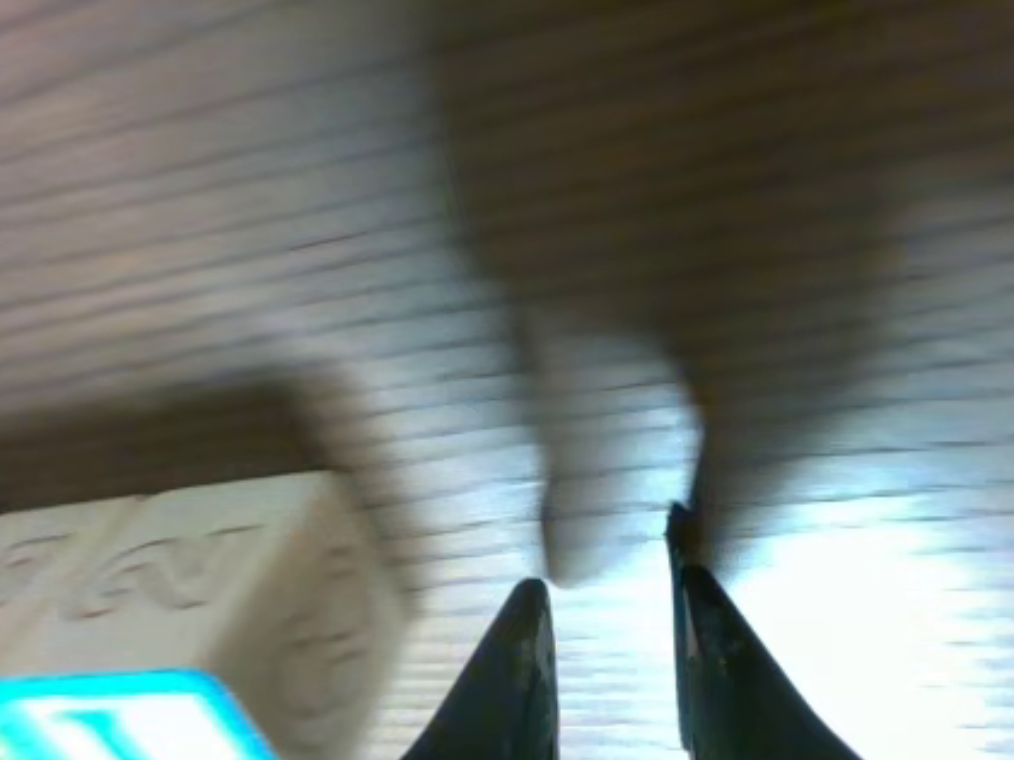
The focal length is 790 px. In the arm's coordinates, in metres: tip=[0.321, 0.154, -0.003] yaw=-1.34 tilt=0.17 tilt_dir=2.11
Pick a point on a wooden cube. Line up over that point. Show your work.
Wooden cube: pixel (237, 589)
Going straight down, the gripper lands at: (599, 593)
Offset right in the picture: about -0.035 m
Offset up in the picture: about 0.014 m
Picture right, in the arm's axes = (cos(yaw), sin(yaw)) = (cos(-1.34), sin(-1.34)) = (0.229, -0.973)
Picture up, in the arm's axes = (-sin(yaw), cos(yaw)) = (0.973, 0.229)
Move = offset right * picture right + offset up * picture up = -0.035 * (0.229, -0.973) + 0.014 * (0.973, 0.229) = (0.006, 0.037) m
Goal = tip + move = (0.321, 0.154) + (0.006, 0.037) = (0.327, 0.191) m
Distance to move = sqrt(0.006^2 + 0.037^2) = 0.037 m
Lined up before the move (within 0.02 m)? 0.037 >= 0.02, so no
